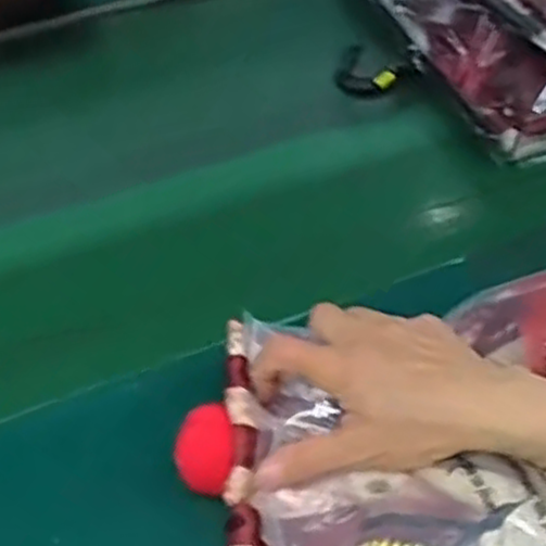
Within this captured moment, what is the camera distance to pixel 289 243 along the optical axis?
0.67 m

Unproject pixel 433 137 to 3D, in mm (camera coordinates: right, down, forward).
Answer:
(136, -114, 698)

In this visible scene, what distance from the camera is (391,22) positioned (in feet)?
2.51

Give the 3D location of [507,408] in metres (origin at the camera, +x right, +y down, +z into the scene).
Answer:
(0.125, 0.072, 0.430)

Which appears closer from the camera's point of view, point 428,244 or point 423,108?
point 428,244

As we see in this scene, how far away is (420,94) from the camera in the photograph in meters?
0.72

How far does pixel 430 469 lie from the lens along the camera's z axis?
451mm

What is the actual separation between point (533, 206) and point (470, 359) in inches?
7.29

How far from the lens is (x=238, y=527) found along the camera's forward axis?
1.473 feet

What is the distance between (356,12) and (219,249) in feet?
0.85

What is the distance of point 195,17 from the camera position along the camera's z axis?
33.50 inches

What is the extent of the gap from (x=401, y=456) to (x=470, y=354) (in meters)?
0.08

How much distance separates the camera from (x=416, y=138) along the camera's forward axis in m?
0.70

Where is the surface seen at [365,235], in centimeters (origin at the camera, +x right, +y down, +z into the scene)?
(7.4, -3.0, 65.7)

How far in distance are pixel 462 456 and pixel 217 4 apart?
1.808 ft

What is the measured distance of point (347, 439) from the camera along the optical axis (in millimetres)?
455

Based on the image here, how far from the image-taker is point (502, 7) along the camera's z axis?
63.1cm

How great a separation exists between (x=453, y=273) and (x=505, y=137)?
0.13m

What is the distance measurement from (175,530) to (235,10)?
0.52 m
